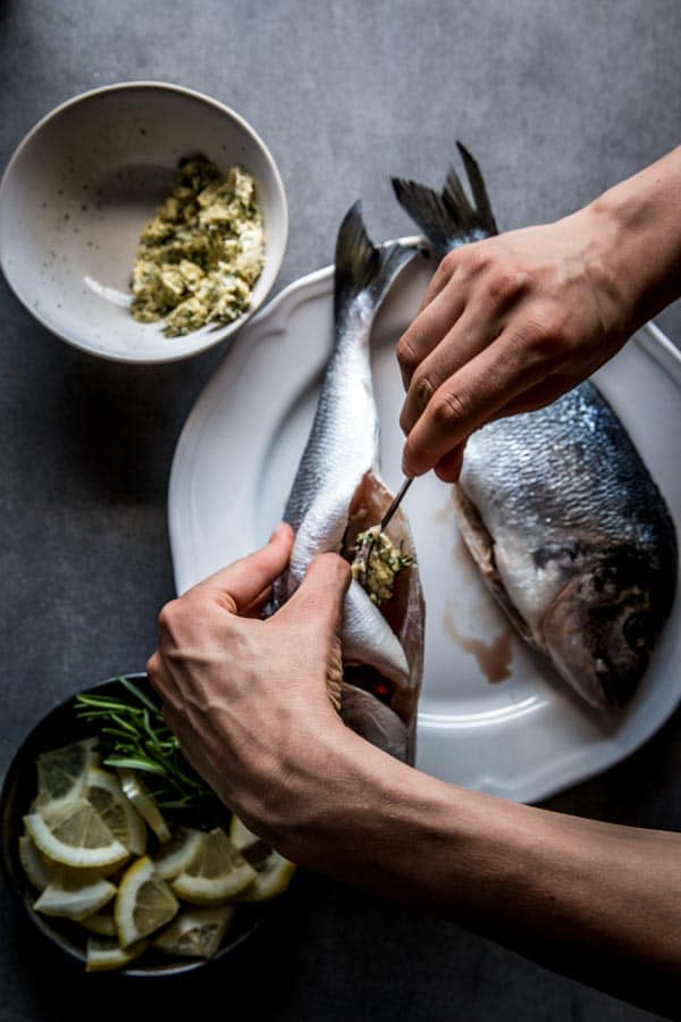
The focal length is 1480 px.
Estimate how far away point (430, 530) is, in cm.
74.7
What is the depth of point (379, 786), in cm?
56.4
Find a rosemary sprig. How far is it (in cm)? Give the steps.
Location: (146, 747)
Opposite edges: (87, 693), (210, 815)
Apparent size = √((210 − 87)² + (815 − 693)²) = 173 px
True size ≈ 8.4 cm
Depth = focal length × true size / apparent size = 1480 × 8.4 / 173 = 71.9 cm
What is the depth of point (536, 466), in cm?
71.7
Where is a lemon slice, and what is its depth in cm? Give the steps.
Location: (75, 836)
Opposite edges: (24, 817), (127, 856)
Apparent size = √((127 − 24)² + (856 − 817)²) = 110 px
True size ≈ 5.2 cm
Depth = focal length × true size / apparent size = 1480 × 5.2 / 110 = 70.0 cm
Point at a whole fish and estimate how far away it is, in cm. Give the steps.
Location: (358, 503)
Opposite edges: (349, 212), (376, 744)
Apparent size = √((376 − 349)² + (744 − 212)²) = 533 px
True size ≈ 25.2 cm
Depth = focal length × true size / apparent size = 1480 × 25.2 / 533 = 70.0 cm
